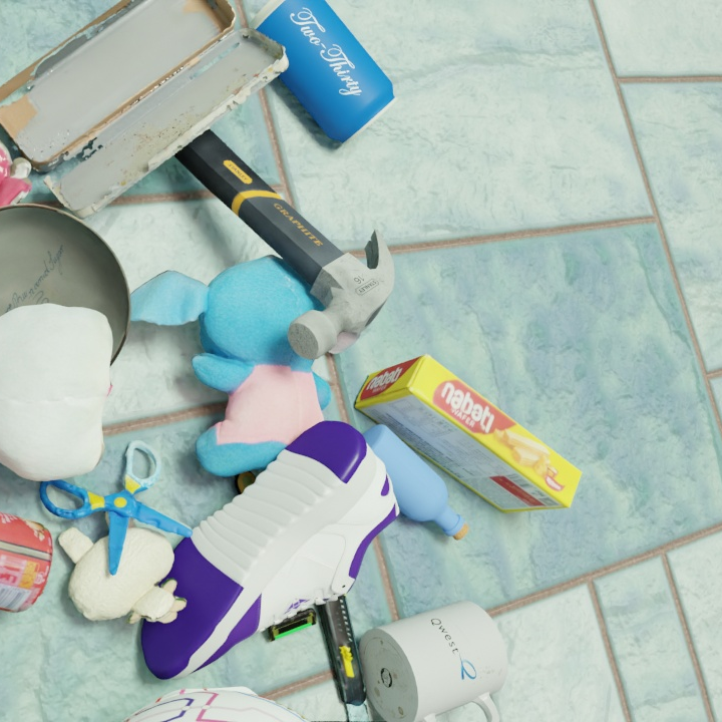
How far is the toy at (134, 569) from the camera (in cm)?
70.8
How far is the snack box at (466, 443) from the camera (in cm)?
85.8
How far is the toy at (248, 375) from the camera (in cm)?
77.2
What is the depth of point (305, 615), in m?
0.773
